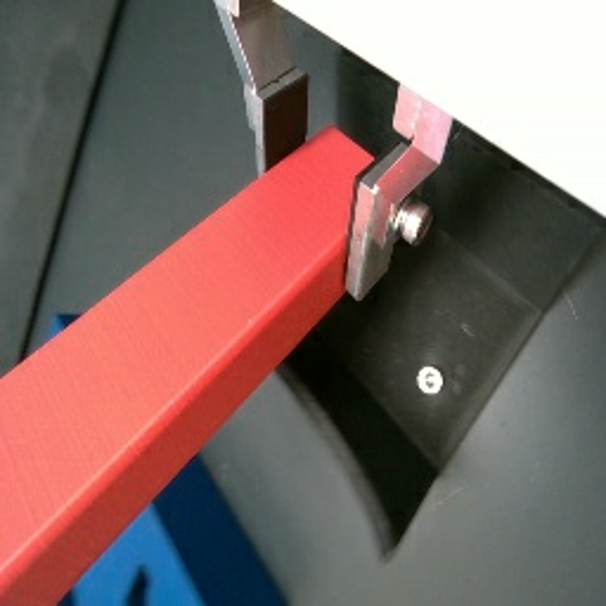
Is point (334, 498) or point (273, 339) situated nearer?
point (273, 339)

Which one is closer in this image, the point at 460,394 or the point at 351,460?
the point at 351,460

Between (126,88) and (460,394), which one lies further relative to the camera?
(126,88)

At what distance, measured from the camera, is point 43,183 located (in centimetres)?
35.7

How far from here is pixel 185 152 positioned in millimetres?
281

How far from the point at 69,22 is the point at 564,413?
1.351 feet

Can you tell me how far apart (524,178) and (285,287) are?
9.1 centimetres

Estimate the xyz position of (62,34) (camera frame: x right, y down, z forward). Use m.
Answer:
(-0.203, -0.177, 0.320)

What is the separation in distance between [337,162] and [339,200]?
0.060 ft

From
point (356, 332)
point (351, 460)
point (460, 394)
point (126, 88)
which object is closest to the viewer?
point (351, 460)

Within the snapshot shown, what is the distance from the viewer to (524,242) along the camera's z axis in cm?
14.4

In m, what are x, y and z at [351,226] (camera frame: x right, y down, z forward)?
(0.019, -0.021, 0.129)

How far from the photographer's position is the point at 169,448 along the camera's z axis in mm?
109

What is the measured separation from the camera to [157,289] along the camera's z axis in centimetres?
12.5

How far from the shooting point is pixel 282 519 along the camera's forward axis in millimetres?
228

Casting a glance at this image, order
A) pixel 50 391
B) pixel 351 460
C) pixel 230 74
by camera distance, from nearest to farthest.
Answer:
pixel 50 391 < pixel 351 460 < pixel 230 74

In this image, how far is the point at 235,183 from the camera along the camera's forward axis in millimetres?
254

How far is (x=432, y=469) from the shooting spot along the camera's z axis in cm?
17.1

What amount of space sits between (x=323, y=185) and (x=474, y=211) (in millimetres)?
65

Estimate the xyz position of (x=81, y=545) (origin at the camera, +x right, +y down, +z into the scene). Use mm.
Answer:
(-58, 49, 100)

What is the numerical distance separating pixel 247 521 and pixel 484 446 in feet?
0.49

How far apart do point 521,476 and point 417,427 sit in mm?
46

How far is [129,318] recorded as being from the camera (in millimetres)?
119
